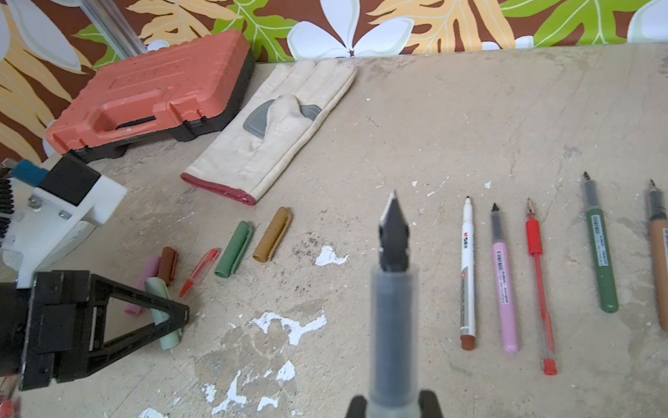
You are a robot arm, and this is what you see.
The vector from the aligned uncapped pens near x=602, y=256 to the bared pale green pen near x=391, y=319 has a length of 0.24 metres.
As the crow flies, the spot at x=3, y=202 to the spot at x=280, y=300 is 0.19 metres.
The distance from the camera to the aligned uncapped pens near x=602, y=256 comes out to 0.22 metres.
